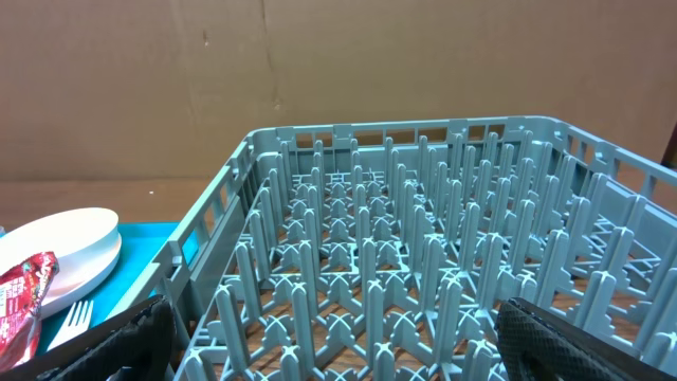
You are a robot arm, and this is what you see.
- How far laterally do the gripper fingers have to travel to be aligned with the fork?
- 24.9 cm to the left or so.
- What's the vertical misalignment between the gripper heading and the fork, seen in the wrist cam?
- 17.9 cm down in the tool frame.
